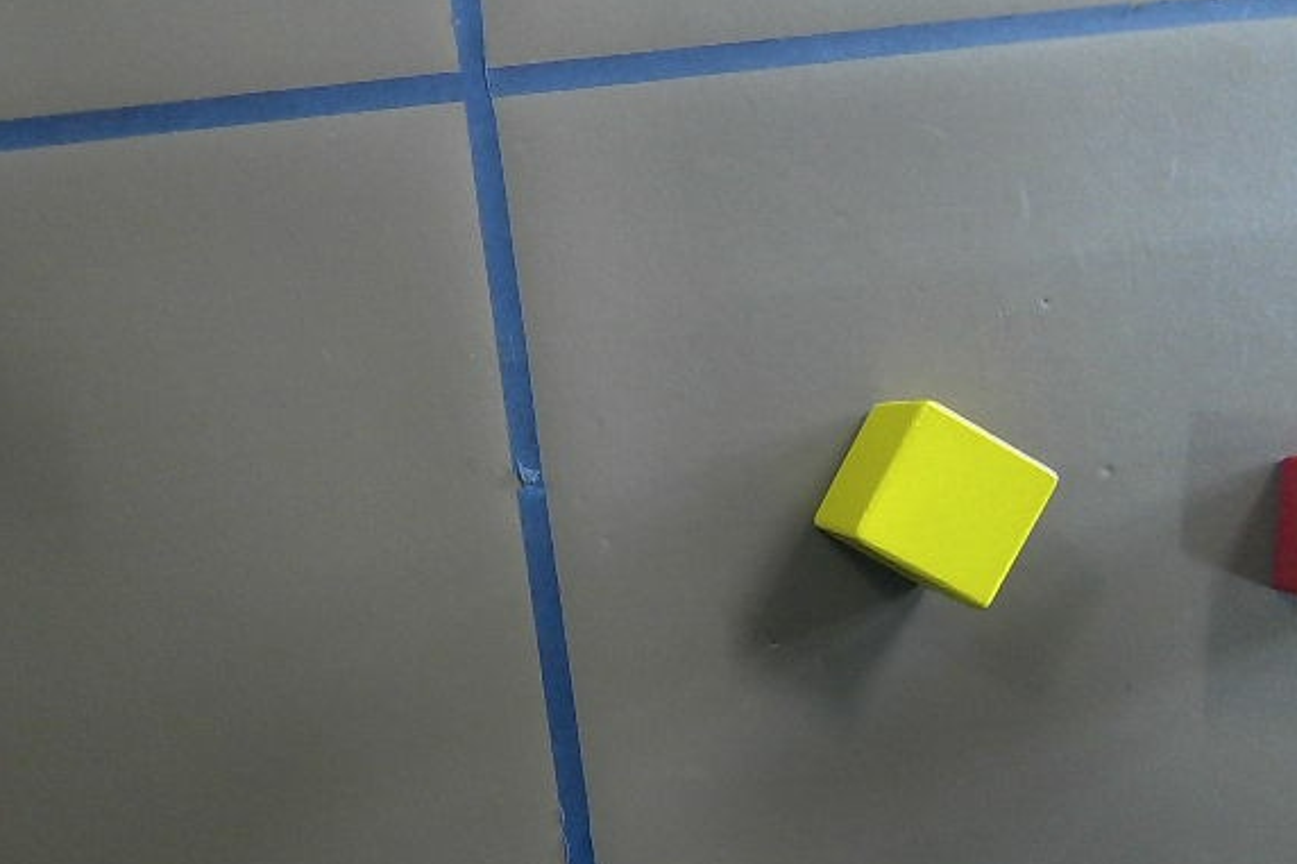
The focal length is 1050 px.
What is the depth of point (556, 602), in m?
0.363
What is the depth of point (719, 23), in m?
0.360
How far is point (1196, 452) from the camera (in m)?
0.379
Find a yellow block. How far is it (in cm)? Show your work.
Pixel: (937, 497)
Endpoints: (851, 451), (1023, 543)
Size in pixels = √((1023 - 851)² + (543 - 451)²) = 195 px
True size ≈ 6.2 cm
Depth = focal length × true size / size in pixels = 1050 × 6.2 / 195 = 33.4 cm
